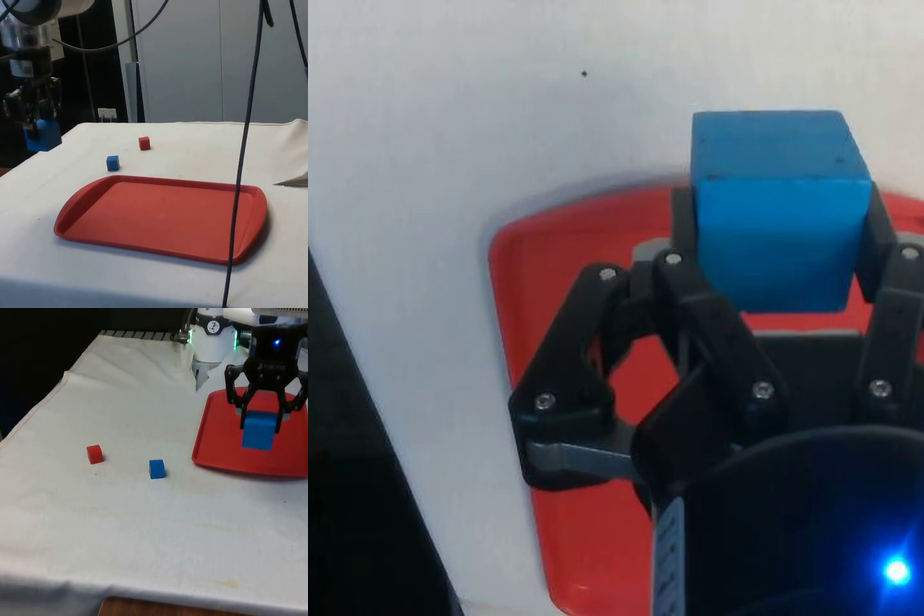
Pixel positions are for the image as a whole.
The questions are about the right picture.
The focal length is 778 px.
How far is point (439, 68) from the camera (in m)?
0.387
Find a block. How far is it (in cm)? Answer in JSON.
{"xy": [776, 207], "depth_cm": 19.6}
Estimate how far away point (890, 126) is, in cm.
40.9
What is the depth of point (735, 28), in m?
0.379
